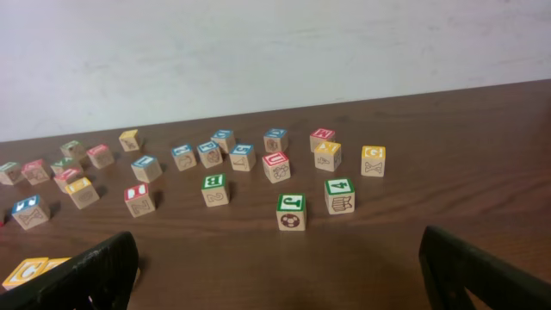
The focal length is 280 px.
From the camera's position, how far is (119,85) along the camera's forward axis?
23.88 inches

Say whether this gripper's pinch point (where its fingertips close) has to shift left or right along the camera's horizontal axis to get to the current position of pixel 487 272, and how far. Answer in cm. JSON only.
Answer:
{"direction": "right", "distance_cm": 5.1}

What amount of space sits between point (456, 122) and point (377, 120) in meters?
0.129

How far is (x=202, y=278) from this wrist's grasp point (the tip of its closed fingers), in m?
0.221

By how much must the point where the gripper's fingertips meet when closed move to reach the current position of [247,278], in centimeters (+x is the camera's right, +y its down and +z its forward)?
(-2.5, 8.9, 18.1)

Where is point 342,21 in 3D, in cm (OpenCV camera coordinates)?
(13.3, -25.1, 53.1)

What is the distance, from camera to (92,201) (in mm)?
414

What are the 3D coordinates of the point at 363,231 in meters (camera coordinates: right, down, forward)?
(0.100, 0.085, 0.306)

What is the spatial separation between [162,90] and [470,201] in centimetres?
58.6

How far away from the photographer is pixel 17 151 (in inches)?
24.73

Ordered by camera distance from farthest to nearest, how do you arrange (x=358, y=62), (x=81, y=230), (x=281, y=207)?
(x=358, y=62) > (x=81, y=230) > (x=281, y=207)

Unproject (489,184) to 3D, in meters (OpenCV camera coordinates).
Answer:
(0.265, 0.038, 0.338)

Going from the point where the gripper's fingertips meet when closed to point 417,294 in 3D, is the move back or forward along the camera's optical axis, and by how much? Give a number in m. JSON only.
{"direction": "forward", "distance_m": 0.144}

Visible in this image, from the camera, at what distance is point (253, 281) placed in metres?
0.272

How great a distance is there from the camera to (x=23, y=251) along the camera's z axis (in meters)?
0.352

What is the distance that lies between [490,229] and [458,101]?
0.344 m

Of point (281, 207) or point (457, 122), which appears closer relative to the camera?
point (281, 207)

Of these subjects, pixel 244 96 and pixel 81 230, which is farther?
pixel 244 96

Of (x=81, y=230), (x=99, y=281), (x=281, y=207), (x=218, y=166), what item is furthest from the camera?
(x=218, y=166)

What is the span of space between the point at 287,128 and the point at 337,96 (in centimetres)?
15.2

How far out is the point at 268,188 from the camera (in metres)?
0.392

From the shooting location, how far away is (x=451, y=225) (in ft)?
0.968

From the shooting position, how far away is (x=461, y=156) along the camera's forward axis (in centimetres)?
39.4

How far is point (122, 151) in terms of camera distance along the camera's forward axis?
0.554 metres

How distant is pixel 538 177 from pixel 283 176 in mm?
314

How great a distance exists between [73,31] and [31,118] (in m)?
0.260

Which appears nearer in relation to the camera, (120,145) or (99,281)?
(99,281)
